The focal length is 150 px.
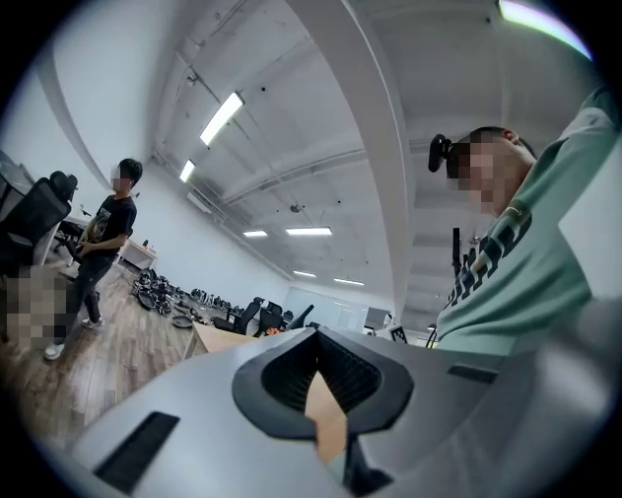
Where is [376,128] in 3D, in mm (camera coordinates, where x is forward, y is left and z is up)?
(660, -364, 683)

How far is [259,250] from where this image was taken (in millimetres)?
6163

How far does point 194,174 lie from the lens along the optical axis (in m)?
3.675

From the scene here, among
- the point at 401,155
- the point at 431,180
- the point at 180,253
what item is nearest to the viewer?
the point at 401,155

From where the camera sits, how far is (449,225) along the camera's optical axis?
2410 millimetres

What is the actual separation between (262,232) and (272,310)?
8.360 ft

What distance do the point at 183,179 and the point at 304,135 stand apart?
133.80 inches

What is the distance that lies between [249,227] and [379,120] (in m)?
5.795

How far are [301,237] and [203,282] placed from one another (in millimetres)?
3967

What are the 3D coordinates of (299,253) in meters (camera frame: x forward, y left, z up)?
(6.981, 0.561, -0.234)

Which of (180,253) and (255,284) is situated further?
(255,284)

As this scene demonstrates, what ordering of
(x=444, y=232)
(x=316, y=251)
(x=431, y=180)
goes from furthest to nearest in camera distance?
1. (x=316, y=251)
2. (x=444, y=232)
3. (x=431, y=180)

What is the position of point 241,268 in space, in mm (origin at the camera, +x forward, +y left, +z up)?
(5885, 2905, -827)

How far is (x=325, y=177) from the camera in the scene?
2770 millimetres

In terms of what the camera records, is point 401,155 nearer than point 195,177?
Yes

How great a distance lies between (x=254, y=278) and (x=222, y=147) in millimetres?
5212

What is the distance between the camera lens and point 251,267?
20.519 ft

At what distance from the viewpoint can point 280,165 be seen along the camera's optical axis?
269.4 centimetres

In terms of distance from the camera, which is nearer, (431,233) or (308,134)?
(308,134)

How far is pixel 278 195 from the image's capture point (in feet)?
12.309

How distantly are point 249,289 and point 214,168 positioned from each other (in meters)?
4.874

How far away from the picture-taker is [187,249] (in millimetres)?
4213

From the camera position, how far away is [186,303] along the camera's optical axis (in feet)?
11.522
